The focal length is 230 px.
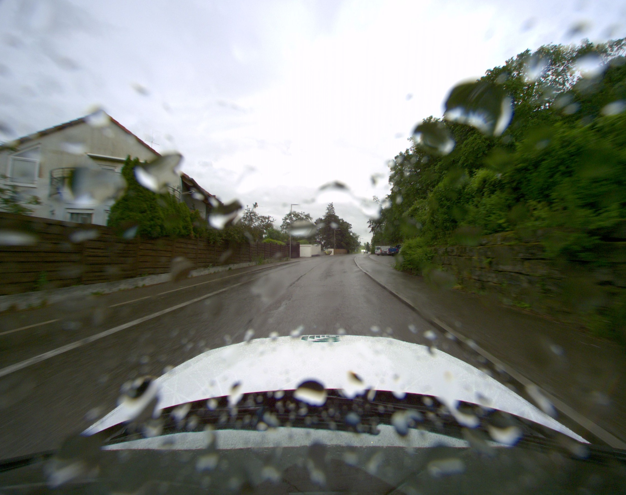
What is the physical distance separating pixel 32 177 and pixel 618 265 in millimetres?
20336

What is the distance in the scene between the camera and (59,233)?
6214mm

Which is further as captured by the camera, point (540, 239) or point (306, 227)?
point (306, 227)

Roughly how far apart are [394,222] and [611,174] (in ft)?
187

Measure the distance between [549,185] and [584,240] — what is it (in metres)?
2.02

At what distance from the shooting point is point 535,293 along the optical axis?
199 inches

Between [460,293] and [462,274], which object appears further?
[462,274]

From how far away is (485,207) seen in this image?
308 inches

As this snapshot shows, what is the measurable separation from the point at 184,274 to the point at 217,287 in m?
2.67

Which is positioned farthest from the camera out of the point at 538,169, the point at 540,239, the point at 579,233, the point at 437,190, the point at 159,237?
the point at 437,190

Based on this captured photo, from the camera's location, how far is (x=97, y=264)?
716 cm

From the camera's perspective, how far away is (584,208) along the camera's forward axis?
4206 mm

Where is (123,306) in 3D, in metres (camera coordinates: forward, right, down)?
(6.23, -5.15, 1.57)

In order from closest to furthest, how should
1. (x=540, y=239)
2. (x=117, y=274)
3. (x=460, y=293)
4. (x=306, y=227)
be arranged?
1. (x=540, y=239)
2. (x=460, y=293)
3. (x=117, y=274)
4. (x=306, y=227)

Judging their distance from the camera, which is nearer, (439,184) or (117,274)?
(117,274)

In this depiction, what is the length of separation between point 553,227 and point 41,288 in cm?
1219

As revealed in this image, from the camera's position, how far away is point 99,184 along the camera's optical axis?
398 inches

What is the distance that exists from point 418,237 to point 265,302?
895cm

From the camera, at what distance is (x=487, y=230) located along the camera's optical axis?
7539mm

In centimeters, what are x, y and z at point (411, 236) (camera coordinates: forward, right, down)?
(1530, 613, -61)

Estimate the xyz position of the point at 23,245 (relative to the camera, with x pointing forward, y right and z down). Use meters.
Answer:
(5.47, -6.87, -0.01)

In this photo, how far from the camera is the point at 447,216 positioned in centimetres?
1043

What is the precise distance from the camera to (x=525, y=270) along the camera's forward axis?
550 cm
